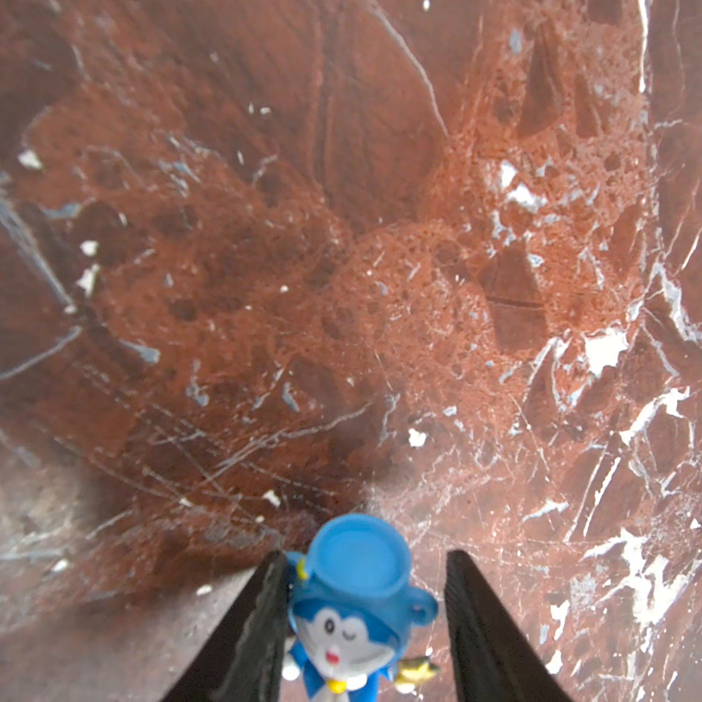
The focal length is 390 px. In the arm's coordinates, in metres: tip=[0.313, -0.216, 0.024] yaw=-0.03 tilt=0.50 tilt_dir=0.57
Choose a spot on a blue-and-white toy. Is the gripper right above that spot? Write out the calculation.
Blue-and-white toy: pixel (354, 614)
Spot straight below the gripper: (363, 577)
Error right in the image ≈ -0.006 m
Error up in the image ≈ 0.000 m
Image right, in the arm's axes = (cos(yaw), sin(yaw)) = (cos(-0.03), sin(-0.03)) = (1.000, -0.030)
Image up, in the arm's axes = (-sin(yaw), cos(yaw)) = (0.030, 1.000)
Move = error right × image right + error up × image up = -0.006 × (1.000, -0.030) + 0.000 × (0.030, 1.000) = (-0.006, 0.000) m
Goal = tip + move = (0.313, -0.216) + (-0.006, 0.000) = (0.307, -0.216) m
Distance to move = √((-0.006)² + 0.000²) = 0.006 m
Lined up (within 0.02 m)? 0.006 < 0.02, so yes
